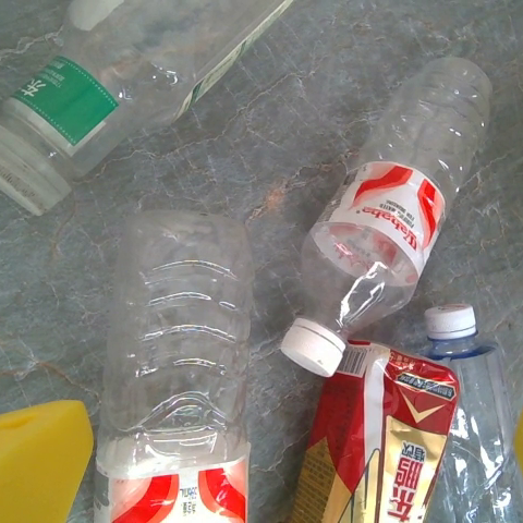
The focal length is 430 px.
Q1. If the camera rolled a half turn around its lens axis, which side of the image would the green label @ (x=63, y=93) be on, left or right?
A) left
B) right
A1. B

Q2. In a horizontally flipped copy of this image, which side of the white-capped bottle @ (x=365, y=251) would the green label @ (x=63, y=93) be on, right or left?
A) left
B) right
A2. B

